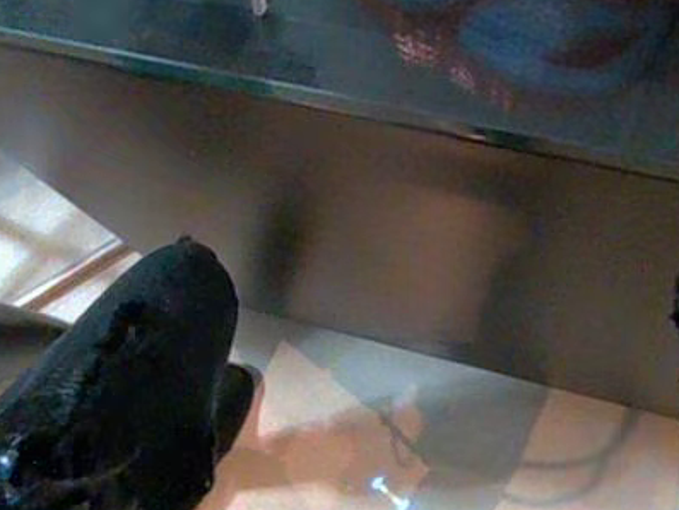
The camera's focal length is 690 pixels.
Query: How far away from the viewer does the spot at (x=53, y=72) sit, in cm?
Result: 29.6 cm
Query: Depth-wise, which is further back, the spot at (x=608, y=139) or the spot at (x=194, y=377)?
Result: The spot at (x=608, y=139)
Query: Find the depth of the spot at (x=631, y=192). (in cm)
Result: 24.1 cm
